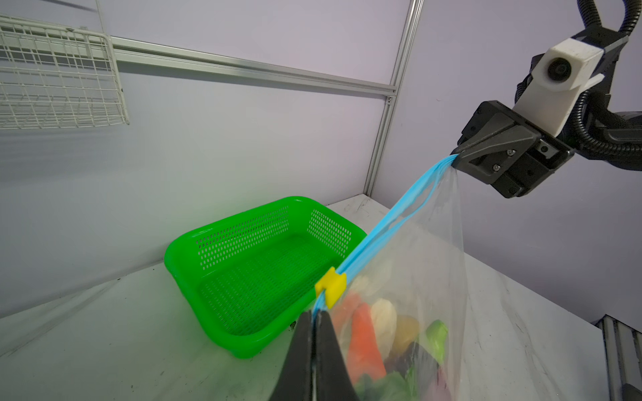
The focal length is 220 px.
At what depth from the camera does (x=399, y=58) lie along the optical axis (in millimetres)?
778

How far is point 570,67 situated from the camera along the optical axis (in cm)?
19.5

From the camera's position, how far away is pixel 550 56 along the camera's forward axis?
20.3 centimetres

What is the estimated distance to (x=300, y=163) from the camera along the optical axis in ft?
2.249

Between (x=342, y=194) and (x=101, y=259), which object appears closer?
(x=101, y=259)

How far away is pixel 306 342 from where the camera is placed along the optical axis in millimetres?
76

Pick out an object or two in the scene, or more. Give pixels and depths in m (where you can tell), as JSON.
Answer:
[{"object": "light blue zipper", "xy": [392, 223]}, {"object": "bright green perforated basket", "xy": [256, 274], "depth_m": 0.505}, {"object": "yellow slider", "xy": [331, 286], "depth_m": 0.101}, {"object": "food", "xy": [382, 333]}]

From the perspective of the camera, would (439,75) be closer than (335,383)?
No

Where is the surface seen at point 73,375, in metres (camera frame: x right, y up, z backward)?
(-0.337, -0.232, -0.315)

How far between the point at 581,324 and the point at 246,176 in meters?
0.863

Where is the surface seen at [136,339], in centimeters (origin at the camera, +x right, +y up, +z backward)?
(-28.7, -21.4, -36.4)

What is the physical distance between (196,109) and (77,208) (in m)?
0.262

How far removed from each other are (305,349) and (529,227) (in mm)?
822

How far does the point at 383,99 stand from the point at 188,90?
0.645m

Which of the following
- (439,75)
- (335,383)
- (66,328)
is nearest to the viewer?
(335,383)

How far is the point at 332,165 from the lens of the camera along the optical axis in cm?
78.2

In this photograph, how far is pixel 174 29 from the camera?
1.236 feet

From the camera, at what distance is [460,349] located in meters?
0.422
